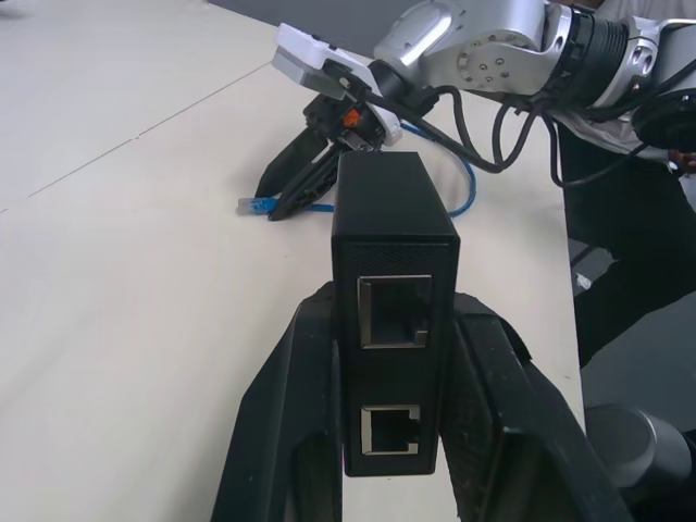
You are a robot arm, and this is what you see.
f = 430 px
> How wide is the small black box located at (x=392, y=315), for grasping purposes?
20mm
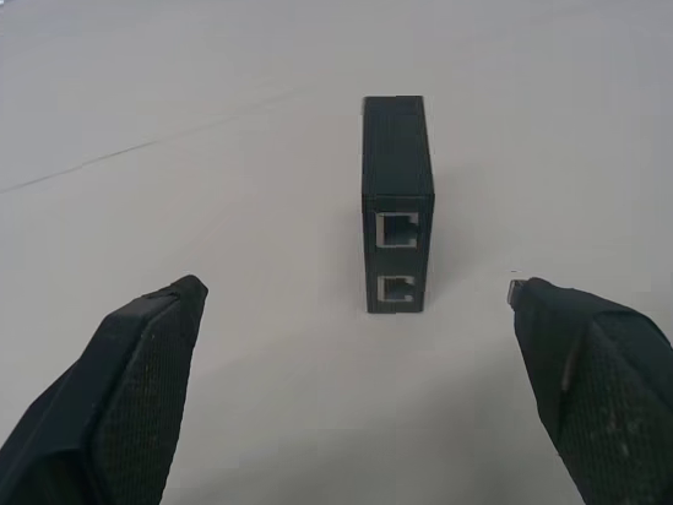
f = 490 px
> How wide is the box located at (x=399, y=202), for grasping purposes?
19mm
